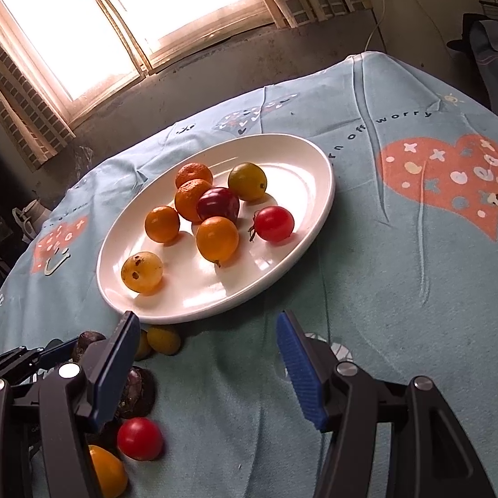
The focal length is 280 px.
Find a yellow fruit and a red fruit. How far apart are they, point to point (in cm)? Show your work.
Yellow fruit: pixel (164, 340), depth ≈ 19.6 cm
Red fruit: pixel (219, 200), depth ≈ 24.6 cm
Difference in the image plane ≈ 11.9 cm
Depth difference = 24.6 − 19.6 = 5.0 cm
Distance = √(difference in the image plane² + depth difference²) = √(11.9² + 5.0²) = 12.9 cm
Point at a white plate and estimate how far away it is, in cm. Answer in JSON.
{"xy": [197, 289], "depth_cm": 22.9}
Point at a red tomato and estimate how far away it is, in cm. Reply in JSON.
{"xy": [140, 440], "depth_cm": 13.6}
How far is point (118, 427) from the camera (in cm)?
16.8
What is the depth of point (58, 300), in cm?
33.8
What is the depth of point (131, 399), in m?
0.169
